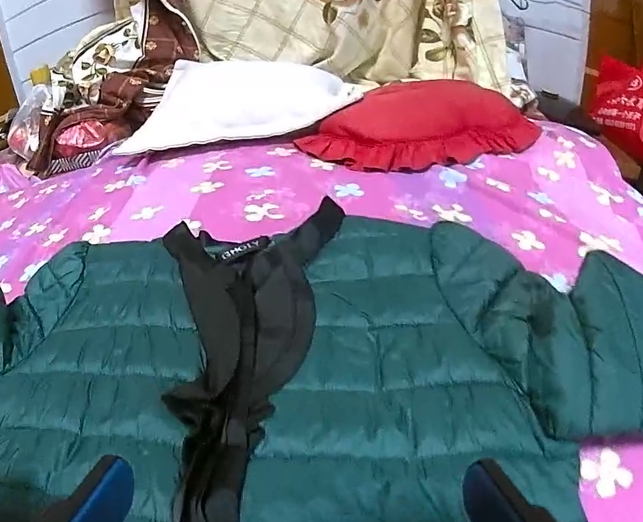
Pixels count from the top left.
How far away does the point at (607,213) sit from the point where this was shot? Measure in millimetres.
approximately 454 millimetres
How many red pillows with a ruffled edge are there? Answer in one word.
One
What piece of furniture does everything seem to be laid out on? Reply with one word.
Bed
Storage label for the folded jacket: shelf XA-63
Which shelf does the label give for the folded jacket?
The label says the folded jacket goes on shelf XA-63.
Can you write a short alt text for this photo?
A dark green quilted jacket with black trim lies spread out on a pink floral cover, with a white pillow and a red one behind it.
delta depth the pink flowered bedspread @ (541,199) vs the dark green quilted jacket @ (377,396)? Measure in millimetres.
approximately 253 millimetres
